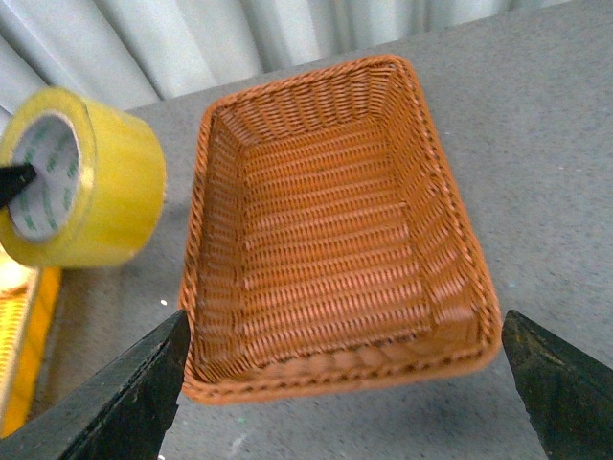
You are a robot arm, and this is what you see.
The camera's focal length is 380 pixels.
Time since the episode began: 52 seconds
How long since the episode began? 52 seconds
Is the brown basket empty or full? empty
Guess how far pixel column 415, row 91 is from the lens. 38.3 centimetres
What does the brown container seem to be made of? woven wicker or a wicker-look plastic
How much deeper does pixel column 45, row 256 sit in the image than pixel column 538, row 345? 14.4 centimetres
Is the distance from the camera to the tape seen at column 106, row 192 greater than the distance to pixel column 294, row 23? No
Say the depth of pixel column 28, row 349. 36.8 centimetres
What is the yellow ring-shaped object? a roll of tape
